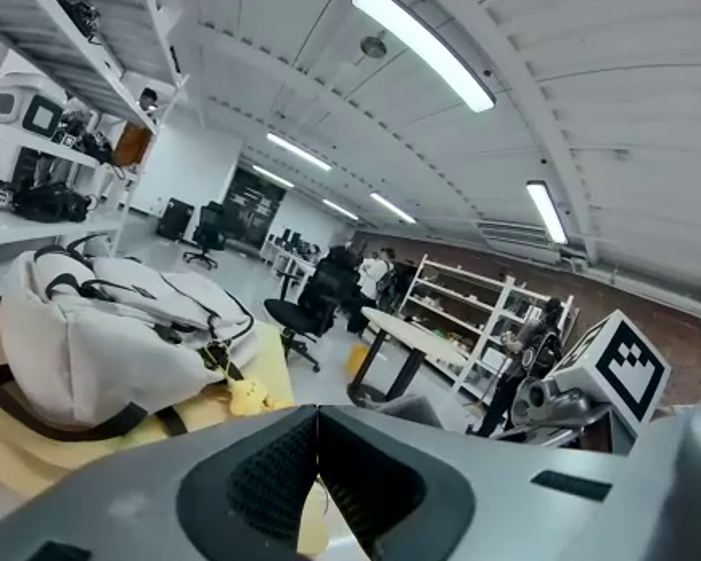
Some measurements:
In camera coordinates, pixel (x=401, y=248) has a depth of 5.87 m.
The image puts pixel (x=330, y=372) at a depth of 2.32 m.
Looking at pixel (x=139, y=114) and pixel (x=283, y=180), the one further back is pixel (x=283, y=180).
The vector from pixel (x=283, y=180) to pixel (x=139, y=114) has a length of 3.86 m.
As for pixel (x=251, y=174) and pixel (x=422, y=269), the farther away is pixel (x=422, y=269).
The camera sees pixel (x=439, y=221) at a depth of 5.15 m.
